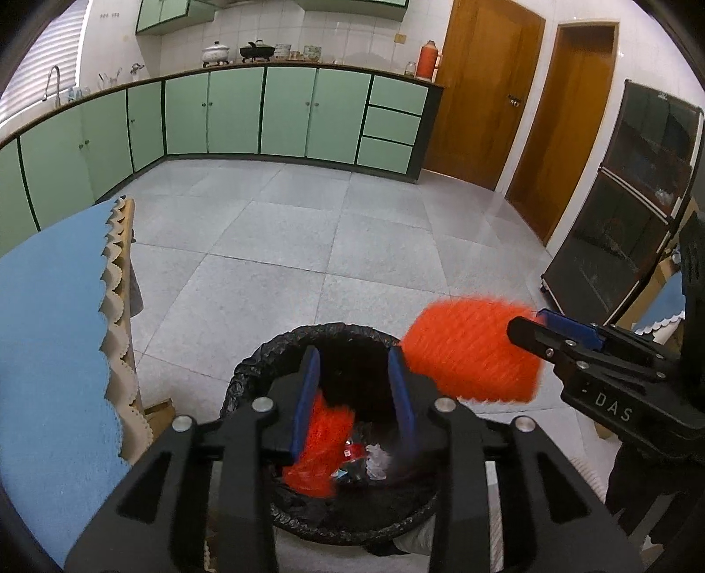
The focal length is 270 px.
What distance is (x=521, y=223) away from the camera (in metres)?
1.84

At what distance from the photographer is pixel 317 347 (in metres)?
0.42

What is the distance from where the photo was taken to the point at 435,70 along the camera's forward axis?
1449 mm

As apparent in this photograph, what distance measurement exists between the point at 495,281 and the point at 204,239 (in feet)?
4.32

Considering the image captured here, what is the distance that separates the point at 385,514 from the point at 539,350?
0.37m

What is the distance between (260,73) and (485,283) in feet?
6.25

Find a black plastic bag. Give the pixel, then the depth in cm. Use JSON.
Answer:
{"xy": [335, 335], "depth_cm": 42.0}

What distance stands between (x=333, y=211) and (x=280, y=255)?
448 mm

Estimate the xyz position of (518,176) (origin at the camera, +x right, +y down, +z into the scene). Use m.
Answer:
(1.519, -1.053, 2.035)

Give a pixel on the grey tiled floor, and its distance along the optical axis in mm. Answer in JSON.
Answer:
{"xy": [309, 238], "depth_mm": 1130}

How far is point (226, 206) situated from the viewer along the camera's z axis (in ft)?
4.05

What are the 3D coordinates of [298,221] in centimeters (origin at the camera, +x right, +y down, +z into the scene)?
(-26.4, -31.2, 121.7)

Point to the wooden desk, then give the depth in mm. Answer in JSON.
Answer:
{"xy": [124, 246], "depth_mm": 204}

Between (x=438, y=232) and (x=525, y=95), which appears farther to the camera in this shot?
(x=525, y=95)

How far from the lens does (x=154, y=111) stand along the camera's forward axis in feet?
4.34

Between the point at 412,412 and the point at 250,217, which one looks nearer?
the point at 412,412

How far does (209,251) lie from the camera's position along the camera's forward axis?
969mm

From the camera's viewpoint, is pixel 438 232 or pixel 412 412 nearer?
pixel 412 412

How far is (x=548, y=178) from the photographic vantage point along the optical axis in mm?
1667

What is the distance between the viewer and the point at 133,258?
85.8 centimetres
